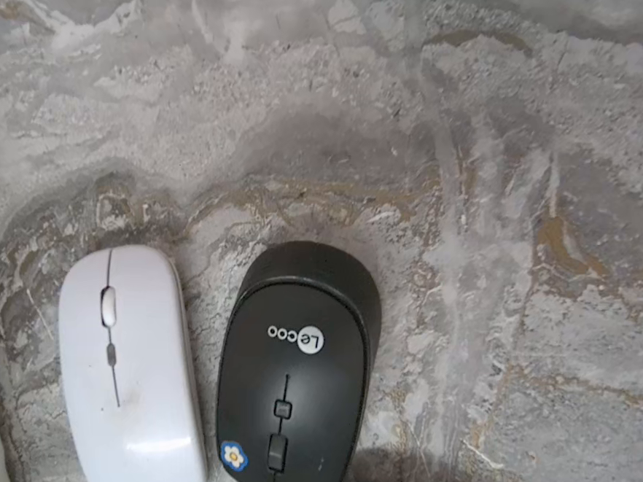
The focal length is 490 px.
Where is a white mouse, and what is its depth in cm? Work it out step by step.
Pixel: (128, 383)
Opposite edges: (63, 392), (191, 375)
Size in the image = √((191 − 63)² + (392 − 375)²) = 129 px
True size ≈ 5.7 cm
Depth = focal length × true size ÷ size in the image = 490 × 5.7 ÷ 129 = 21.7 cm
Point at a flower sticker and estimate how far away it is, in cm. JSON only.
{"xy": [235, 456], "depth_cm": 20.0}
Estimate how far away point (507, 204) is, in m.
0.192
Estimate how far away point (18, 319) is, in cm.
23.9
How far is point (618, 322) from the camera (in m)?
0.186
